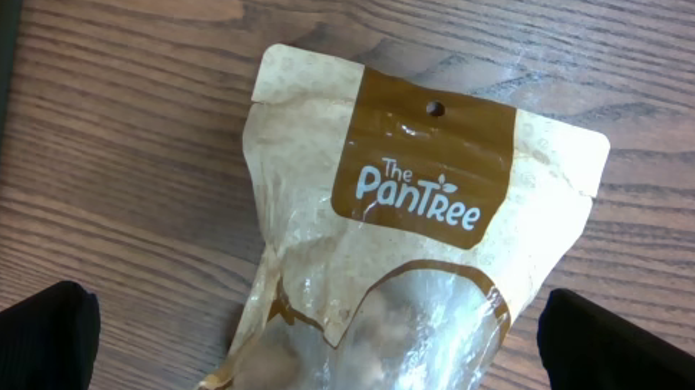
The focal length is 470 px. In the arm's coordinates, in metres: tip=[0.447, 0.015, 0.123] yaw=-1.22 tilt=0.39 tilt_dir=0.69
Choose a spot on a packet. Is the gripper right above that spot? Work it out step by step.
Packet: pixel (424, 185)
Spot straight below the gripper: (340, 213)
Offset right in the picture ≈ 0.033 m
Offset up in the picture ≈ 0.010 m
Picture right, in the arm's axes = (cos(yaw), sin(yaw)) = (cos(-1.22), sin(-1.22)) = (0.344, -0.939)
Picture up, in the arm's axes = (-sin(yaw), cos(yaw)) = (0.939, 0.344)
Move = offset right · picture right + offset up · picture up = 0.033 · (0.344, -0.939) + 0.010 · (0.939, 0.344) = (0.021, -0.028) m
Target = tip + move = (0.447, 0.015) + (0.021, -0.028) = (0.468, -0.013) m
Distance to move = √(0.021² + (-0.028)²) = 0.035 m
Lined up (within 0.02 m)? 0.035 ≥ 0.02, so no
